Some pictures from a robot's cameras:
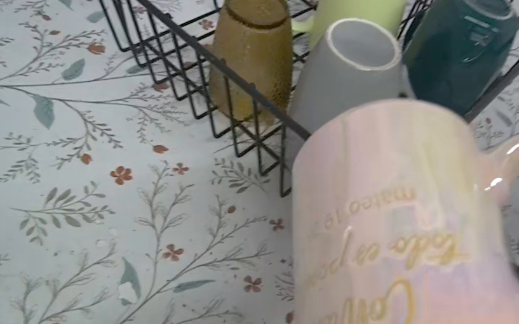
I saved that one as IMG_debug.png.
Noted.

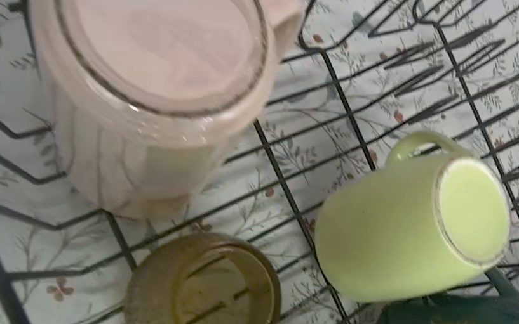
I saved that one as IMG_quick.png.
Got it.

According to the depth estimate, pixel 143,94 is 0.151 m from the camera.
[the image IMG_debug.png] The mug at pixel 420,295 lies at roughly 0.114 m from the camera.
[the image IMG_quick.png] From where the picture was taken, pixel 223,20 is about 0.171 m away.
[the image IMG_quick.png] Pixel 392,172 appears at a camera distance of 0.244 m.
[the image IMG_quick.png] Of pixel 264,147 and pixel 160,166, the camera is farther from pixel 264,147.
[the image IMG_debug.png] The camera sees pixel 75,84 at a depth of 0.419 m.
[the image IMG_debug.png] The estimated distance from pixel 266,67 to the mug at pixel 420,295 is 0.255 m.
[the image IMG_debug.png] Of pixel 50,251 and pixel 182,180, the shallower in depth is pixel 50,251.
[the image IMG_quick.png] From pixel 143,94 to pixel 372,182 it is 0.151 m.
